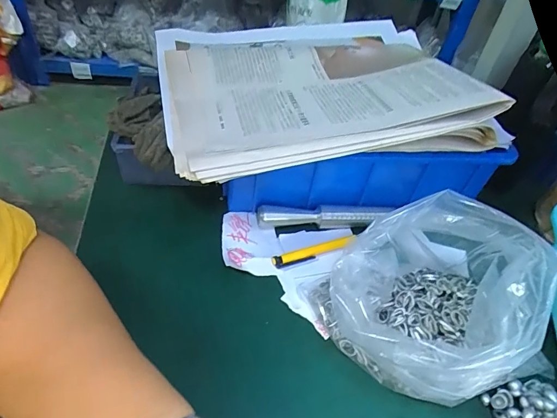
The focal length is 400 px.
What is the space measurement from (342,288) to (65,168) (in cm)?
159.5

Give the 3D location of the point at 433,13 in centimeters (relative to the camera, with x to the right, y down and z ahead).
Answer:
(63.0, -79.2, 163.2)

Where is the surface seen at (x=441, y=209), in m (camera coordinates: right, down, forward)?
(0.130, 0.001, 0.321)

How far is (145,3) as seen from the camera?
75.62 inches

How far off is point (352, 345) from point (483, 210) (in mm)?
143

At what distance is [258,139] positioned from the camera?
31.7 cm

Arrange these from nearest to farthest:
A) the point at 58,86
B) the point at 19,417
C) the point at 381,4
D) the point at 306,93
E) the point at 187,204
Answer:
the point at 19,417 → the point at 306,93 → the point at 187,204 → the point at 381,4 → the point at 58,86

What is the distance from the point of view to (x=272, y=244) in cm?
37.9

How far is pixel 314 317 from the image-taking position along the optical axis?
1.096 feet

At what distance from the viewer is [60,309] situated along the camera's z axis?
0.806ft

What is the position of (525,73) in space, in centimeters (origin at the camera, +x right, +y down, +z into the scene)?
(24.7, -13.5, 40.1)

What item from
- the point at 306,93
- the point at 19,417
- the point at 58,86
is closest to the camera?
the point at 19,417

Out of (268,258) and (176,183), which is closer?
(268,258)

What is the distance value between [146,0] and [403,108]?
6.380ft

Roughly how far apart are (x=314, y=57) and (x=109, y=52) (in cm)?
217.2

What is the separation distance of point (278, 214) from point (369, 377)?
162 mm

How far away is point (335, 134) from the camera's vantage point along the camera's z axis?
322mm

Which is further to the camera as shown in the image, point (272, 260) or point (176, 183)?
point (176, 183)

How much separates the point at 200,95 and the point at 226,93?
2.5 centimetres

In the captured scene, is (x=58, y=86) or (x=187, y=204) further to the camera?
(x=58, y=86)

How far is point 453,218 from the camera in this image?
319 millimetres

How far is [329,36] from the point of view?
481 mm

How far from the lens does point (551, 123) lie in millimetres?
400
